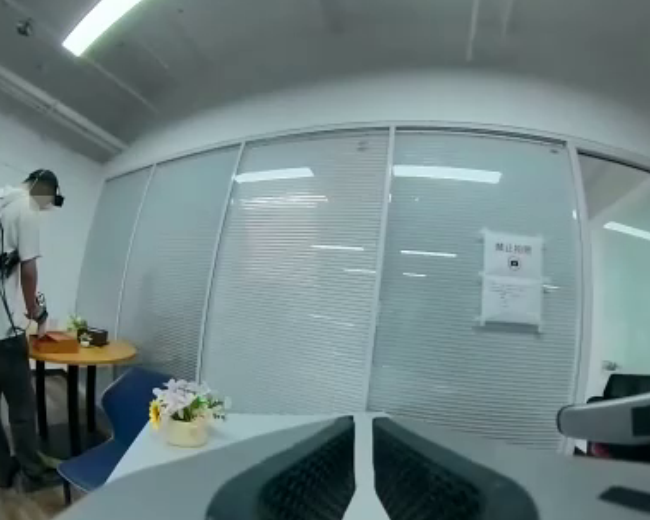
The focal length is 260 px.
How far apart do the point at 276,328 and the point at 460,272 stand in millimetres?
1102

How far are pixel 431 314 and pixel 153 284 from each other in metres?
2.194

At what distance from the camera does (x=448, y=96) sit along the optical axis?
5.005 ft

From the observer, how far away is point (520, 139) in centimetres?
128.2

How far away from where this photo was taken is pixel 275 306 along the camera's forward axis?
157.1 centimetres

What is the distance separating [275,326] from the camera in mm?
1540

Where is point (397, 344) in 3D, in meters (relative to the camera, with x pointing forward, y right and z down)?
(1.260, 0.370, 0.437)

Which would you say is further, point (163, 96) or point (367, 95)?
point (163, 96)

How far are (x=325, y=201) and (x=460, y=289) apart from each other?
3.139 ft

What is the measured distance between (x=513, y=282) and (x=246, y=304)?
5.208 ft

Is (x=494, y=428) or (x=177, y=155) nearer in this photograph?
(x=494, y=428)

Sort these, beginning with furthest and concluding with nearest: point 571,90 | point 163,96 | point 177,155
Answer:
point 163,96
point 177,155
point 571,90

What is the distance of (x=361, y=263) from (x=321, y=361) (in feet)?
1.952

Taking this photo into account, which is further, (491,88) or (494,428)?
(491,88)

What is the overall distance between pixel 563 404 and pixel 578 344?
332mm

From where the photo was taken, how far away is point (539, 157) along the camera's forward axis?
1.218 m

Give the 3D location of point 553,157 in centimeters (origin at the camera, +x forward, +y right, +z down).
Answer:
(118.7, 135.9, -67.6)

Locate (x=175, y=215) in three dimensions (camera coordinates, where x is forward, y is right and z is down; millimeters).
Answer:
(2151, -1299, -401)

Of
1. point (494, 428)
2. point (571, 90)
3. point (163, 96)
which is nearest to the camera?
point (494, 428)

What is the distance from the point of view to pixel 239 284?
1711 millimetres

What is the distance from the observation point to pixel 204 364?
167.8cm

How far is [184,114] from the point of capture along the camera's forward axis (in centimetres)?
254.9

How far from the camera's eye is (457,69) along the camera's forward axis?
1557 mm
